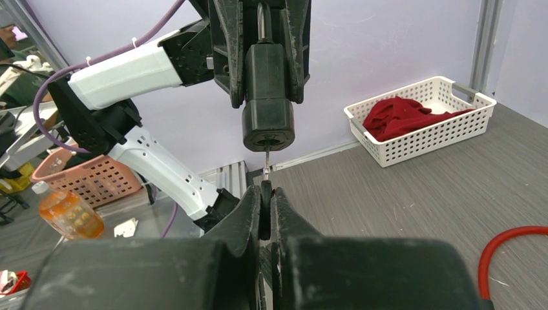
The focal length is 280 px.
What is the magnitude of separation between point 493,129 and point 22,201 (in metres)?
3.882

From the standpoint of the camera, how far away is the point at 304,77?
0.206 meters

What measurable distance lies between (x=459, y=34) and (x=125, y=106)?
0.822m

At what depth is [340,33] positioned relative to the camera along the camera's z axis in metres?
0.692

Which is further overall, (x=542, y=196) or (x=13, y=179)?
(x=13, y=179)

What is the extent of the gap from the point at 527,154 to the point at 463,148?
115 mm

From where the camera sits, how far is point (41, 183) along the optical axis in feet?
2.298

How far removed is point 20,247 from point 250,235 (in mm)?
3046

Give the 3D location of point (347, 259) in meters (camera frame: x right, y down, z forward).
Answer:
(0.009, 0.012, 0.032)

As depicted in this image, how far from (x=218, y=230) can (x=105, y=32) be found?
0.712m

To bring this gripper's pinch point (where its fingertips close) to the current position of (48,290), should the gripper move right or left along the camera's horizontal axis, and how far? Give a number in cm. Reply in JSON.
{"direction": "left", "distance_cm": 2.1}

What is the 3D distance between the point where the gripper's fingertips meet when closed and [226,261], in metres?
0.108

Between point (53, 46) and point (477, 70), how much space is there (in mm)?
1081

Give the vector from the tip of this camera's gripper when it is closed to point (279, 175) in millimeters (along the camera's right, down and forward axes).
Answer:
(28, 29, 630)

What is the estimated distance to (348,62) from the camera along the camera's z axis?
29.12 inches

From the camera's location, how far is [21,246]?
2.258 m

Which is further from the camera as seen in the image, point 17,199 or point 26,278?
point 17,199

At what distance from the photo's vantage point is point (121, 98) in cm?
38.9

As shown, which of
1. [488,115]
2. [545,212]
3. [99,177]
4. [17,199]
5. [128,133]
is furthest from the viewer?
[17,199]

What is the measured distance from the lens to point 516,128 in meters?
0.660

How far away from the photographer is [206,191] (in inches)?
20.53

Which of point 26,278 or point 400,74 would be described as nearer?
point 400,74

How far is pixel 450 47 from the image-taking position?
29.49 inches

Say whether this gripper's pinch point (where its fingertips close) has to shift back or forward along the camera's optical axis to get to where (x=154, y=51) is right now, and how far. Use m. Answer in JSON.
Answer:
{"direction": "forward", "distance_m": 0.179}

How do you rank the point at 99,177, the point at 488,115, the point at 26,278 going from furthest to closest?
the point at 26,278 > the point at 99,177 > the point at 488,115

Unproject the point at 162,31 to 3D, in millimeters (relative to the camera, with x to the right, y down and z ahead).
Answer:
(-246, -290, 633)

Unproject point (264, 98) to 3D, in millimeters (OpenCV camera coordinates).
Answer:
(-3, -30, 139)
